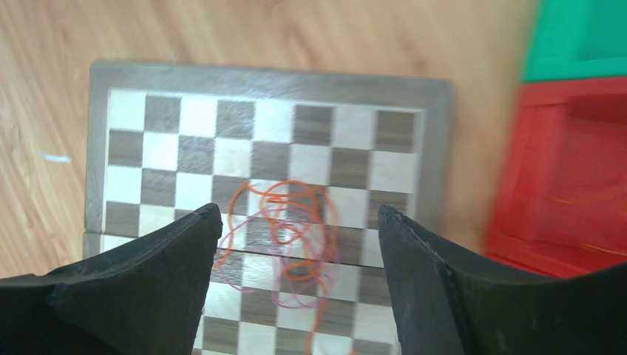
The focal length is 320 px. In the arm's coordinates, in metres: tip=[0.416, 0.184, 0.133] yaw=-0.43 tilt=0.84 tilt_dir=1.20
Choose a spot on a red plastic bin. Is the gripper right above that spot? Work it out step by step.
Red plastic bin: pixel (556, 236)
Spot straight below the gripper: (311, 194)
Gap right in the image ~ 0.189 m
Gap up in the image ~ -0.034 m
Image right, in the arm's axes = (cos(yaw), sin(yaw)) = (cos(-0.43), sin(-0.43)) = (0.909, -0.417)
Image up, in the arm's axes = (-sin(yaw), cos(yaw)) = (0.417, 0.909)
Move = gap right * image right + gap up * image up = 0.189 * (0.909, -0.417) + (-0.034) * (0.417, 0.909) = (0.158, -0.110) m
Goal = tip + move = (0.416, 0.184) + (0.158, -0.110) = (0.574, 0.074) m
Length of the move = sqrt(0.158**2 + (-0.110)**2) = 0.193 m
Lined up (within 0.02 m)? 0.193 >= 0.02, so no
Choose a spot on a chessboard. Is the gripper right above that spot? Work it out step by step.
Chessboard: pixel (201, 129)
Spot straight below the gripper: (311, 194)
Gap right in the image ~ -0.087 m
Gap up in the image ~ 0.050 m
Image right, in the arm's axes = (cos(yaw), sin(yaw)) = (cos(-0.43), sin(-0.43)) = (0.909, -0.417)
Image up, in the arm's axes = (-sin(yaw), cos(yaw)) = (0.417, 0.909)
Move = gap right * image right + gap up * image up = -0.087 * (0.909, -0.417) + 0.050 * (0.417, 0.909) = (-0.058, 0.082) m
Goal = tip + move = (0.416, 0.184) + (-0.058, 0.082) = (0.358, 0.266) m
Length of the move = sqrt((-0.058)**2 + 0.082**2) = 0.100 m
Lined up (within 0.02 m)? 0.100 >= 0.02, so no
